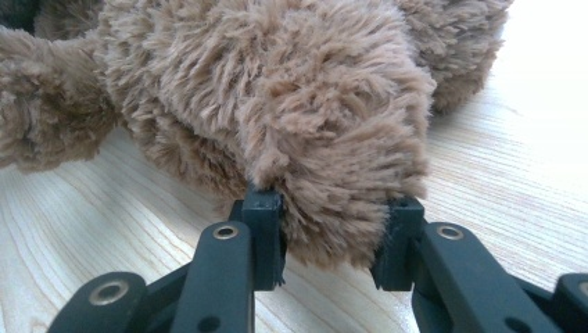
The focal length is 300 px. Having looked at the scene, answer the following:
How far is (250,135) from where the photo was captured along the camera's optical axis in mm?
80

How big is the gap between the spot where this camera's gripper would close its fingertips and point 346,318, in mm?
57

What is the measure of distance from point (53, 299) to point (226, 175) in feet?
0.462

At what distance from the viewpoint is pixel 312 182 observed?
77mm

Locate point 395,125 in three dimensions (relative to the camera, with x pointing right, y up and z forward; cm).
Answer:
(2.6, 1.0, 7.5)

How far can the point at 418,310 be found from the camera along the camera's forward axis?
70 mm

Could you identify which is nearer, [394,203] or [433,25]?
[394,203]

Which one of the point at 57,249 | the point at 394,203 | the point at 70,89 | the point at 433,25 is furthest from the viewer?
the point at 57,249

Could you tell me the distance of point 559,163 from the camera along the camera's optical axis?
0.141 meters

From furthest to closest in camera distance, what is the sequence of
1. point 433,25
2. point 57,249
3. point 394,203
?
point 57,249 → point 433,25 → point 394,203

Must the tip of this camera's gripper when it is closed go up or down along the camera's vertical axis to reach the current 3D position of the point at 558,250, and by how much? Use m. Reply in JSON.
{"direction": "down", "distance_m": 0.026}

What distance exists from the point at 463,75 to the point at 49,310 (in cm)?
24.9

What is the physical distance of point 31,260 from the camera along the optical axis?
19.3 cm

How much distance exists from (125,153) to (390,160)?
23.8 centimetres

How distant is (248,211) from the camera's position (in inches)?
2.83

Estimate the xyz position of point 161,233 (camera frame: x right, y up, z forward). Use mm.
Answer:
(-78, -40, 178)

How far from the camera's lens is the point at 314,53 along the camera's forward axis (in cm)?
7.9

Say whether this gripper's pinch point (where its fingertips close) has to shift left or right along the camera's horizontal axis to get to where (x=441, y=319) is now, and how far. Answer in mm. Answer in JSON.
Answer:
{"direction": "right", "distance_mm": 23}

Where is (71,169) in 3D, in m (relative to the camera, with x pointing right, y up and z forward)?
(-0.189, -0.003, 0.255)

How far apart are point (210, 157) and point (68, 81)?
0.093 metres

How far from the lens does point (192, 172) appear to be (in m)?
0.123

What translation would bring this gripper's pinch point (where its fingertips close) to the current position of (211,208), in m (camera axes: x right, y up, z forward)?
(-0.058, -0.019, 0.069)

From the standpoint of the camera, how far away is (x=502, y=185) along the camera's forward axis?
141 mm

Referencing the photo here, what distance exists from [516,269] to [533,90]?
0.118 m

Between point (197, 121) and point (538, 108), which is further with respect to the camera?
point (538, 108)

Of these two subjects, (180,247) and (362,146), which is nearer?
(362,146)

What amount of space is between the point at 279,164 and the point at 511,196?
4.72 inches
